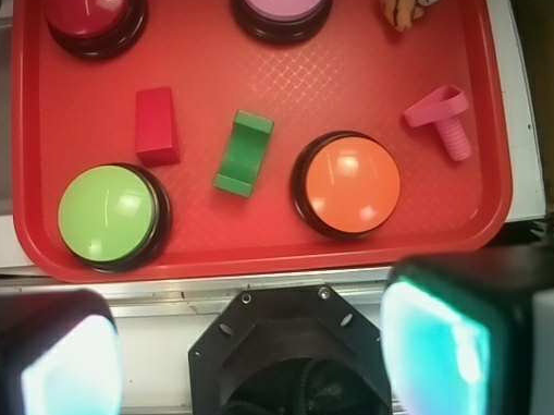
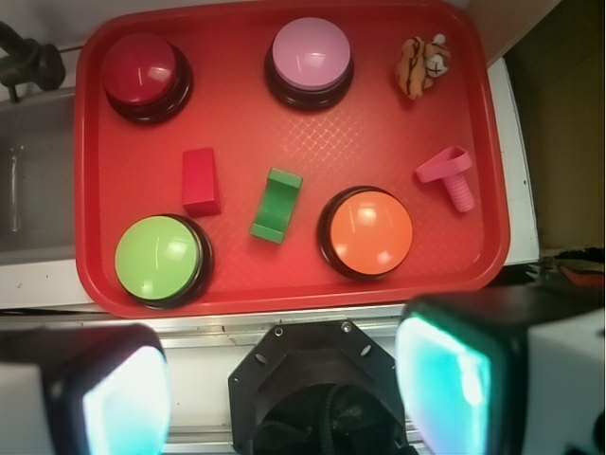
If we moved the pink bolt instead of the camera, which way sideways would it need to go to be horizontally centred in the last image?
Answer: left
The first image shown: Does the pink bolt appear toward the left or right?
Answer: right
